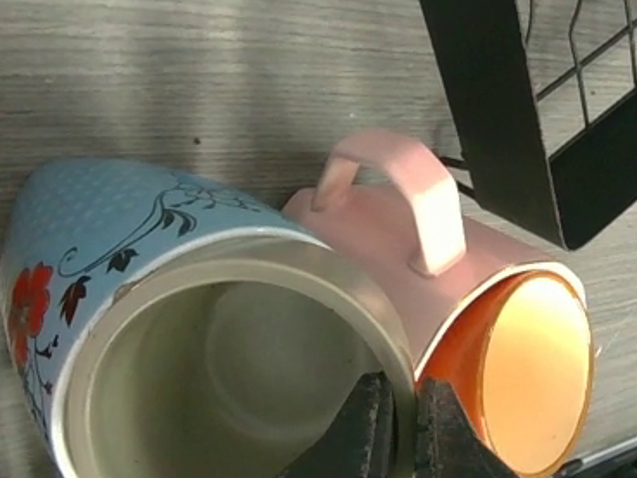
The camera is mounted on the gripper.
**What is the depth value of the spot at (81, 394)?
A. 8 inches
B. 11 inches
C. 16 inches
D. 6 inches**
D

**Quick one: how much further out is the spot at (591, 209) than the spot at (64, 396)?
A. 6 inches
B. 4 inches
C. 3 inches**
A

**How far is the spot at (482, 328) from where the picture was taken?
A. 3 inches
B. 5 inches
C. 8 inches**
C

**Could you estimate how far the spot at (247, 99) is from the camera?
A. 5 inches
B. 11 inches**
B

**From where this photo was taken, how far away is the spot at (156, 54)?
A. 41 inches
B. 84 inches
C. 10 inches
D. 20 inches**
C

**Give me the depth of the spot at (351, 40).
A. 5 inches
B. 11 inches
C. 8 inches**
B

